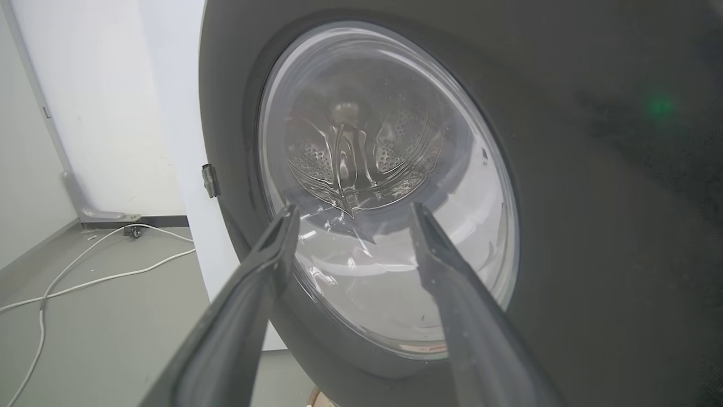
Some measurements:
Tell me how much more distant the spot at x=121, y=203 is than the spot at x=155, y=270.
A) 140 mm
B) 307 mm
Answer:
A
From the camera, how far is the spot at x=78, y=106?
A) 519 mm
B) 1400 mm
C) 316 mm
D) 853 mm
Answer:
D
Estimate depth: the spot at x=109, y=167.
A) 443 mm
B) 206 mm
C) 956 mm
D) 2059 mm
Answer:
C
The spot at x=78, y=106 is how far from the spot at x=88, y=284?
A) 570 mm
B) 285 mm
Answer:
A
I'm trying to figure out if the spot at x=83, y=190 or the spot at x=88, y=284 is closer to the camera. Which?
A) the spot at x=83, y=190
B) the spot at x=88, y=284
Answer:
B
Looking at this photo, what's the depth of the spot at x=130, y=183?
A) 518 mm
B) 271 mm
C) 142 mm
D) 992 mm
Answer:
D
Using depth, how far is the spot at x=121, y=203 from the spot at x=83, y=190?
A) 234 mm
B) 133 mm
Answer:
B
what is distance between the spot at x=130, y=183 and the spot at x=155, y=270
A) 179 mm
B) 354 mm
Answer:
B
